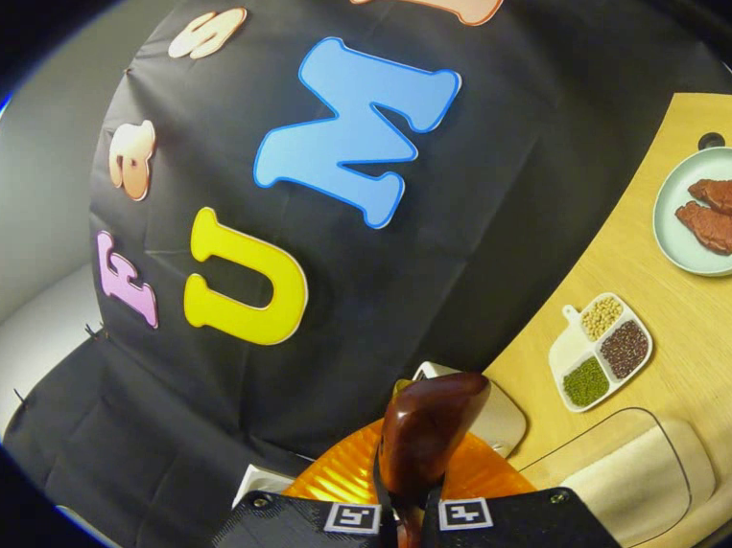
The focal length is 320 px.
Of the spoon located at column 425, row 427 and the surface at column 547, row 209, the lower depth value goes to the spoon located at column 425, row 427.
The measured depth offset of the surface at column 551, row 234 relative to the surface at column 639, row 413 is 0.258 m.
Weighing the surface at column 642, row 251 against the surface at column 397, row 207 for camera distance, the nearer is the surface at column 642, row 251.
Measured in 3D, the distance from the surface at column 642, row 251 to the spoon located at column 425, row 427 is 0.473 m.
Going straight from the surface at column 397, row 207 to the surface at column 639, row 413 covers 0.518 m.
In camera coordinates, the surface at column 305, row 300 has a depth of 0.648 m.
